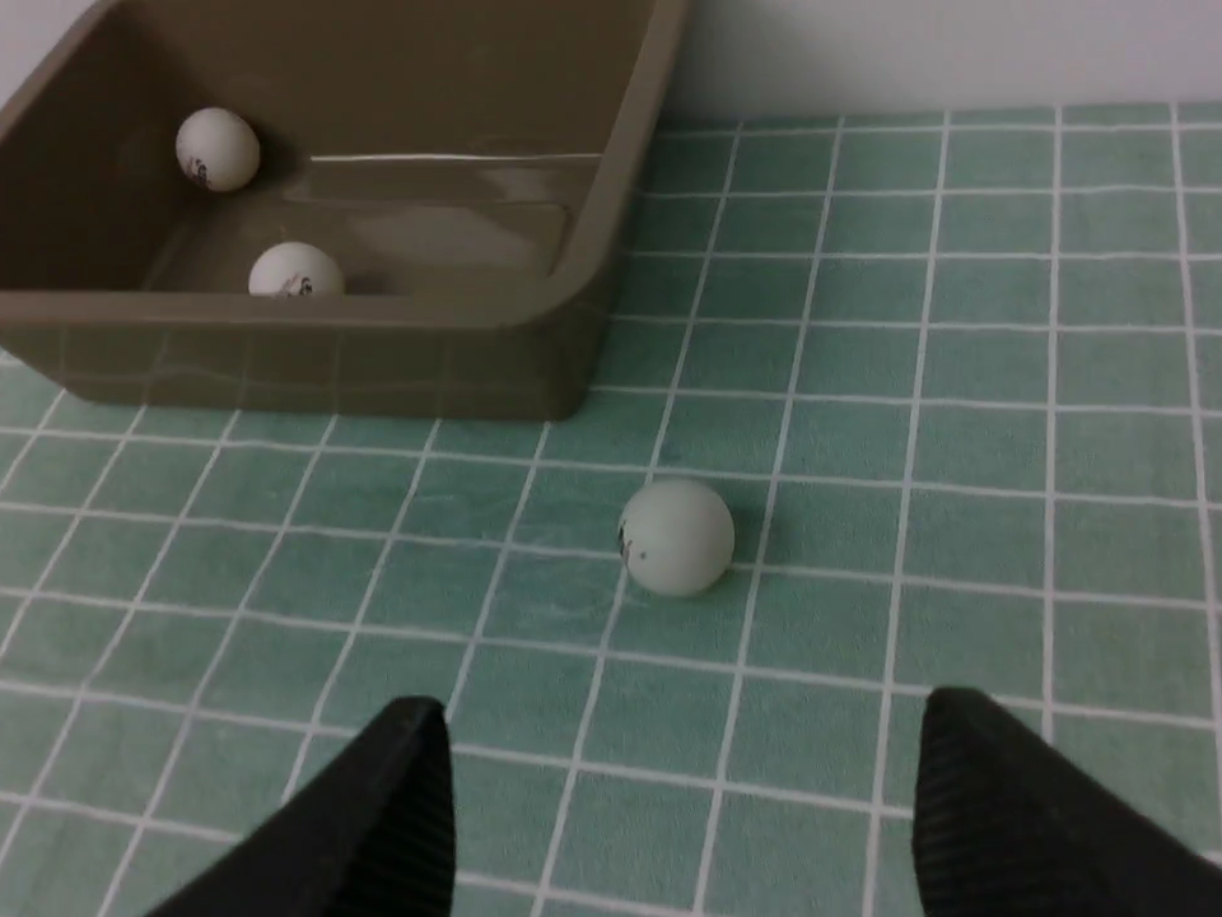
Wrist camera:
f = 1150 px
The width across the ball at [676, 530] works out to 3.9 cm.
